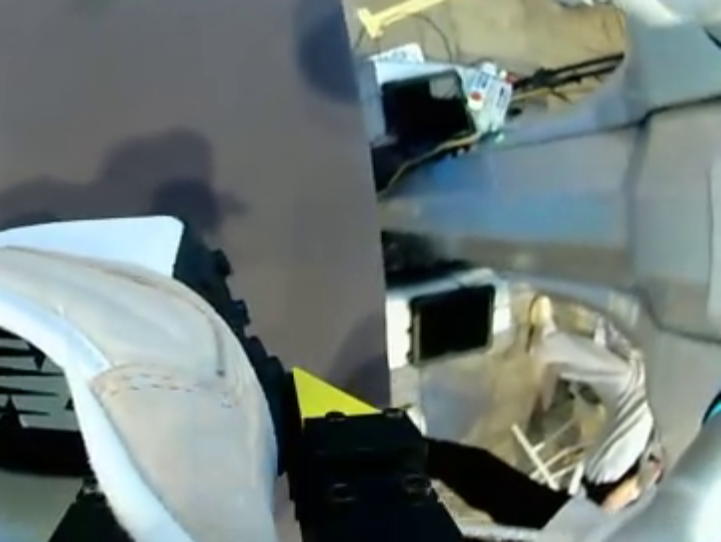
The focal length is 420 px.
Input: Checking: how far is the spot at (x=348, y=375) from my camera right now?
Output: 0.547 metres.
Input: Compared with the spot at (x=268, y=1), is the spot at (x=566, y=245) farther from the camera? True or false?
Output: True.
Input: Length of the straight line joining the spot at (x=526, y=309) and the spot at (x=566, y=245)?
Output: 1.274 metres.
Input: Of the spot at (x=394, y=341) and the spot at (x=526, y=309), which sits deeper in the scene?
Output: The spot at (x=526, y=309).
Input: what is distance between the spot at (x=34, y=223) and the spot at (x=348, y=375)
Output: 0.428 metres.
